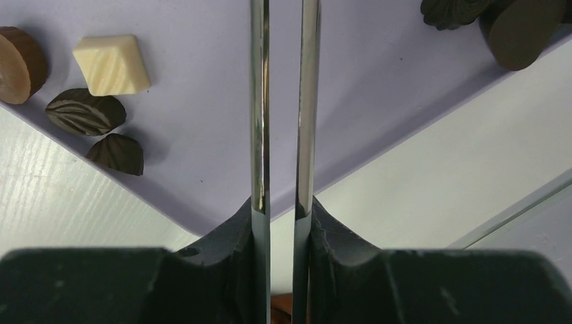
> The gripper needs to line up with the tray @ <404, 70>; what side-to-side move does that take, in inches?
From here, 2.6 in to the right.
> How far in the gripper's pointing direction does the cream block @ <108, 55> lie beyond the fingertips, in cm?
Estimated 4.2 cm.
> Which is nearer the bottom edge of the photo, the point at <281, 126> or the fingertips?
The fingertips are closer to the bottom edge than the point at <281, 126>.
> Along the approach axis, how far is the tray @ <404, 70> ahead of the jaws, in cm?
About 5.6 cm along the axis.
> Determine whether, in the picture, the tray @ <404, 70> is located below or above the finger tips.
In the picture, the tray @ <404, 70> is above the finger tips.
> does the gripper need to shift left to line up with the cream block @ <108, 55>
Yes
